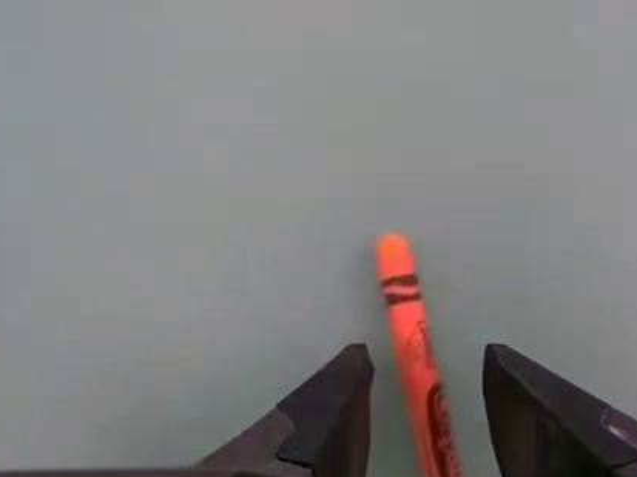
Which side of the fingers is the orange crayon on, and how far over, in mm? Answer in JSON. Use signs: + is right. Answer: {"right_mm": -7}
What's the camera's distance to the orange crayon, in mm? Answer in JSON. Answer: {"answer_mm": 103}
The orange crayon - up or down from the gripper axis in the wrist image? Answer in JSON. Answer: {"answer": "up"}
